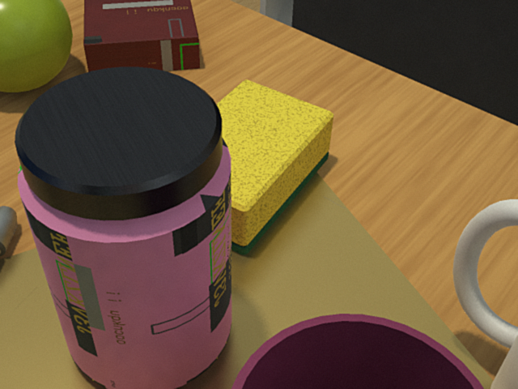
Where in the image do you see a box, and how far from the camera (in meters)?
(141, 34), 0.447 meters

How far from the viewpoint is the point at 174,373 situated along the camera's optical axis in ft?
0.890

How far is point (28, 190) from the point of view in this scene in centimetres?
22.2

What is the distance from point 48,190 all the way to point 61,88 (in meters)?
0.048

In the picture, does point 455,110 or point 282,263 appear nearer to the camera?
point 282,263

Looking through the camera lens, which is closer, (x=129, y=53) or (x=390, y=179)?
(x=390, y=179)

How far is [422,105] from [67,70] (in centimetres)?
24.7

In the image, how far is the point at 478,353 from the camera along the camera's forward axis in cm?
30.3

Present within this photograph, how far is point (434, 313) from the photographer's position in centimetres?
31.8

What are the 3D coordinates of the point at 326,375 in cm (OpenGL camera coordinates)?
(2.5, -6.7, -24.4)

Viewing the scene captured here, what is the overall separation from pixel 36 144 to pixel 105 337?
80mm

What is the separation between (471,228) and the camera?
10.14 inches

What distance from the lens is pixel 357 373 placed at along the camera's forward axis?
0.795 ft

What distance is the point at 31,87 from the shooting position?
1.396 ft

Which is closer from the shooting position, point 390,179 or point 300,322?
point 300,322

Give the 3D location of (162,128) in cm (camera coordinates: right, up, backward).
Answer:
(-3.3, 2.2, -22.1)

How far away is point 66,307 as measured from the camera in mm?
248

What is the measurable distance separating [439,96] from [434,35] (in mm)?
340
